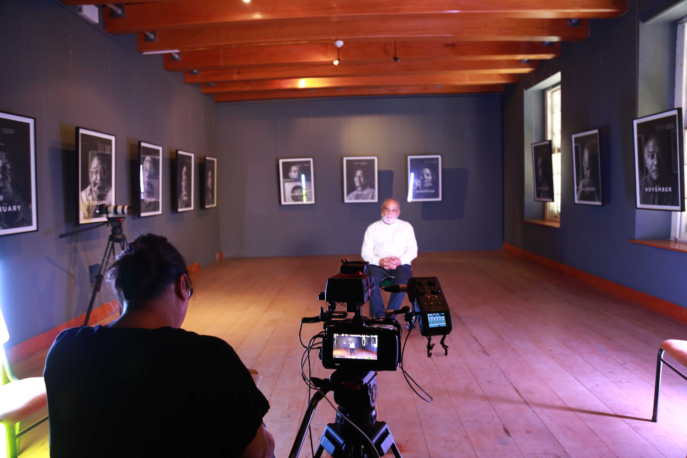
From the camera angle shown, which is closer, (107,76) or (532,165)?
(107,76)

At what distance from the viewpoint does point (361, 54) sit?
642 cm

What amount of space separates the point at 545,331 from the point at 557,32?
12.7ft

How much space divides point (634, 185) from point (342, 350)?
482 centimetres

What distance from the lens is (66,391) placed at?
3.48ft

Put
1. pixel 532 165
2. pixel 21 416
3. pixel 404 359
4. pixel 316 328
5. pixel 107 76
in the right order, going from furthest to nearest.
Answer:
pixel 532 165 > pixel 107 76 > pixel 316 328 > pixel 404 359 > pixel 21 416

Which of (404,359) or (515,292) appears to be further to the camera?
(515,292)

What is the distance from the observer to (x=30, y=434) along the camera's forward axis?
262cm

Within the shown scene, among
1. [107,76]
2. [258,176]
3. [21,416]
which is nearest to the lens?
[21,416]

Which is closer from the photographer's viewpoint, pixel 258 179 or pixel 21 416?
pixel 21 416

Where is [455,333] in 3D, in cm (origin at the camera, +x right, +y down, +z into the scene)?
(107, 99, 422)

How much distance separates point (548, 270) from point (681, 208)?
289 cm

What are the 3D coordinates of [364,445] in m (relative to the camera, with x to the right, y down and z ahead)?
(0.07, 0.77, 1.56)

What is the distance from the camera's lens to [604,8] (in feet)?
16.1

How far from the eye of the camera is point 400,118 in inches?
368

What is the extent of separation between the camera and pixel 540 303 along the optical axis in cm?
517

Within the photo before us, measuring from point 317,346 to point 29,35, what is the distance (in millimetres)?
4027

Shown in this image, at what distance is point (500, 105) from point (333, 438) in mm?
9083

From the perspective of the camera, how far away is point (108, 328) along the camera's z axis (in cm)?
108

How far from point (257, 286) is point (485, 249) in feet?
17.3

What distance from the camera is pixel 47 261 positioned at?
4.16m

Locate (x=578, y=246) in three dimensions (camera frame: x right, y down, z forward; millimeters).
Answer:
(3415, 254, 6410)

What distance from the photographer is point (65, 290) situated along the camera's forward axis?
4.42 metres
